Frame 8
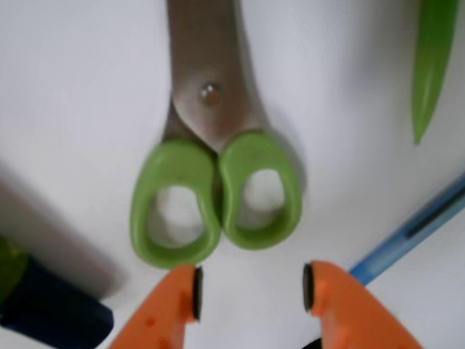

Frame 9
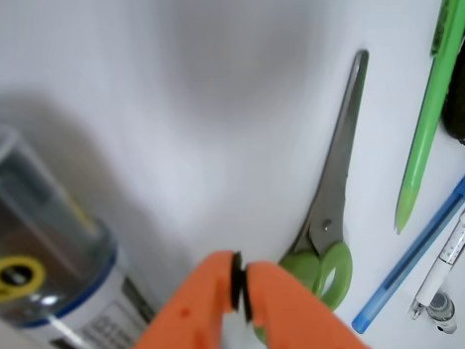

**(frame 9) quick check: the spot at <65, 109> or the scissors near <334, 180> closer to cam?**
The spot at <65, 109>.

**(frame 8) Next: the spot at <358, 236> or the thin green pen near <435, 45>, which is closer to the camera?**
The thin green pen near <435, 45>.

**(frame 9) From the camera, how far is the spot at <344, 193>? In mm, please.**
127 millimeters.

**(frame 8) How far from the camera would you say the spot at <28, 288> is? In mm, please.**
78 millimeters.

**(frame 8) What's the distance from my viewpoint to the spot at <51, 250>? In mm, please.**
90 millimeters.

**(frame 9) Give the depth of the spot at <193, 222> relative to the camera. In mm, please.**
95 millimeters.

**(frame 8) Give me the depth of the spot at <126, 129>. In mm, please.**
78 millimeters.

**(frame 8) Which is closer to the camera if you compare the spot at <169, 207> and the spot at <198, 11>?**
The spot at <198, 11>.

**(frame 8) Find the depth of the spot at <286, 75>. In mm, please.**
81 millimeters.

